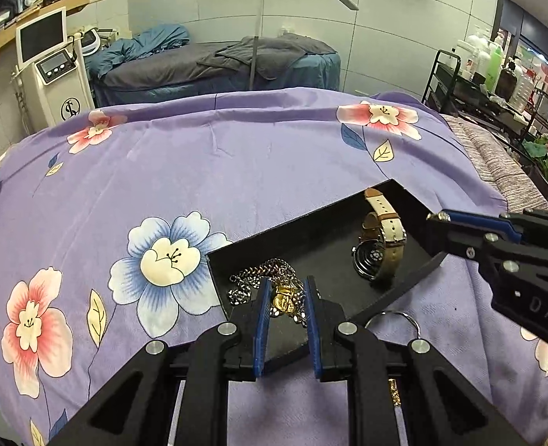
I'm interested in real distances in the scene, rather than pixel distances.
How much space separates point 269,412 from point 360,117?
16.74 inches

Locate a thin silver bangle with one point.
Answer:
(395, 317)

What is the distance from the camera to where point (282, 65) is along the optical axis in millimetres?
699

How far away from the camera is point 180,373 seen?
62mm

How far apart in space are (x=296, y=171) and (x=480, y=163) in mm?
362

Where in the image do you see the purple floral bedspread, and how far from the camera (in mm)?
(249, 162), 316 mm

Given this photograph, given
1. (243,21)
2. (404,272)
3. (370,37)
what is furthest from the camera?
(243,21)

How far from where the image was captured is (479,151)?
0.329m

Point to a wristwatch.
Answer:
(382, 244)

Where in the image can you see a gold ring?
(286, 300)

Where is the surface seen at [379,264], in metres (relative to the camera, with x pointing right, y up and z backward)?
(0.093, -0.037, -0.195)

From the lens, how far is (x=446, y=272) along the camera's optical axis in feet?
0.606

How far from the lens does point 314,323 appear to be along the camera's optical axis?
0.083 metres

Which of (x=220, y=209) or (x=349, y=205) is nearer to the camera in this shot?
(x=349, y=205)

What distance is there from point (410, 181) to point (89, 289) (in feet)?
1.305

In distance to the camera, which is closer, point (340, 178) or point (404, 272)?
point (404, 272)

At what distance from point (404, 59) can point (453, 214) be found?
4.311 feet

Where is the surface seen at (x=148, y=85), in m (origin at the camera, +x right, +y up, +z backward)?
(-0.644, 0.690, -0.943)

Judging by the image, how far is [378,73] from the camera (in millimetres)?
1052

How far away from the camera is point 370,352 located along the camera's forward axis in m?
0.062

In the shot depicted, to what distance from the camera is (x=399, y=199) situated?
0.220 meters
